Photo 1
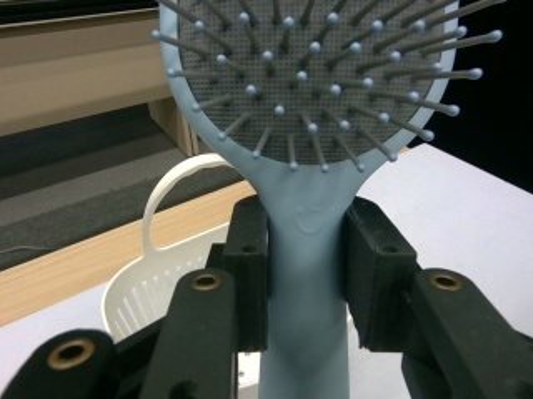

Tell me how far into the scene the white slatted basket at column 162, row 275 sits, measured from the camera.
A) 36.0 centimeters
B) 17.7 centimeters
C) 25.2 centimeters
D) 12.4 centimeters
C) 25.2 centimeters
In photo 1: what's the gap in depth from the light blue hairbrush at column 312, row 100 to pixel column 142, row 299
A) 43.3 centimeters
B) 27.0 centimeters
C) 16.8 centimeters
C) 16.8 centimeters
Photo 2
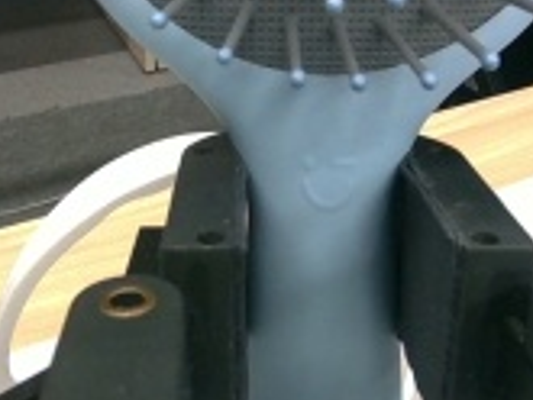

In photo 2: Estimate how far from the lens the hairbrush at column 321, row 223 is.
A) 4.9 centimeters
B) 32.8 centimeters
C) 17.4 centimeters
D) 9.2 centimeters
D) 9.2 centimeters
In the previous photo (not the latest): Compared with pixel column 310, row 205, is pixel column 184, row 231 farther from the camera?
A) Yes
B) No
A) Yes
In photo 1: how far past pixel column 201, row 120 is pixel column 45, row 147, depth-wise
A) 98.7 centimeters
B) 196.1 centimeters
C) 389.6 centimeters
B) 196.1 centimeters
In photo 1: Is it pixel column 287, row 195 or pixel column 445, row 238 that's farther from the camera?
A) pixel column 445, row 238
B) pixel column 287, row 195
A) pixel column 445, row 238
